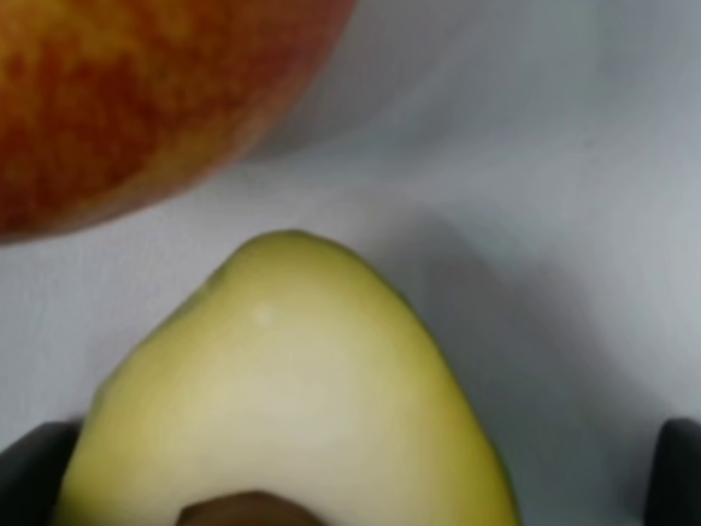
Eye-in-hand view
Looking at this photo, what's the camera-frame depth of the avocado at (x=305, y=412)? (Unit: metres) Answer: 0.092 m
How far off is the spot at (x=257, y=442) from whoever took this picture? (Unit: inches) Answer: 3.6 in
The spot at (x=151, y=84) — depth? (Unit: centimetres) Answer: 4.9 cm
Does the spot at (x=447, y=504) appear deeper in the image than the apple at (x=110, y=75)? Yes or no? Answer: yes
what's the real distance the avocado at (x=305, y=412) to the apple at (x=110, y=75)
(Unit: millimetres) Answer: 55 mm
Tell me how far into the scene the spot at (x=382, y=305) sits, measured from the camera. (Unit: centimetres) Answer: 9.3 cm
